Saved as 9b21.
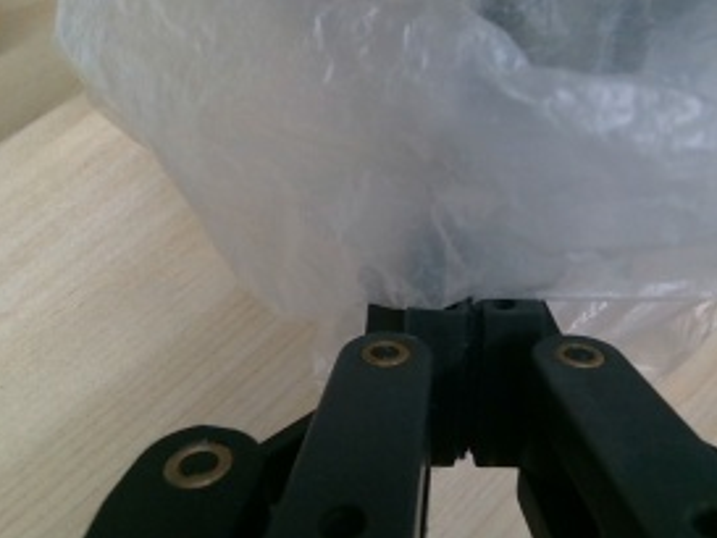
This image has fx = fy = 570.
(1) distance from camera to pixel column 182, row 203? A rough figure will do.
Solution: approx. 14 cm
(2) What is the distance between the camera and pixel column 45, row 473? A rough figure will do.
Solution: approx. 12 cm
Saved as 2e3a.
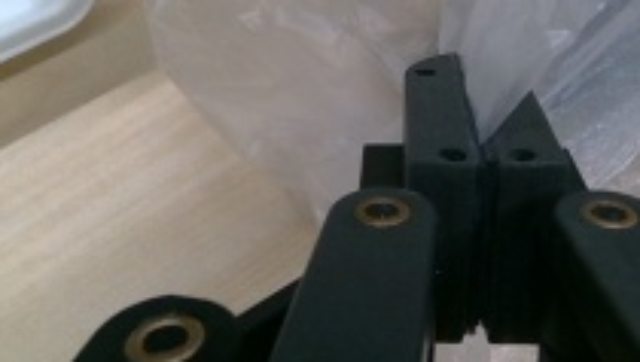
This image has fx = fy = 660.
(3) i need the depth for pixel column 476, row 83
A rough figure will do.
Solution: approx. 11 cm
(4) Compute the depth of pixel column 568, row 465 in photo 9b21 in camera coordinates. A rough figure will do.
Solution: approx. 6 cm
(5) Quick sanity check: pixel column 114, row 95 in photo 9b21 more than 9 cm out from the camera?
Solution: yes
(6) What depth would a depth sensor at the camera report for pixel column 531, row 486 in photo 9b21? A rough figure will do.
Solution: approx. 8 cm
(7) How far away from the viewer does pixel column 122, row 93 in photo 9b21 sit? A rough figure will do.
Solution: approx. 13 cm
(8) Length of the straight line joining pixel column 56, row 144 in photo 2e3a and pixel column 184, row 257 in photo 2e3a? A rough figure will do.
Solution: approx. 5 cm
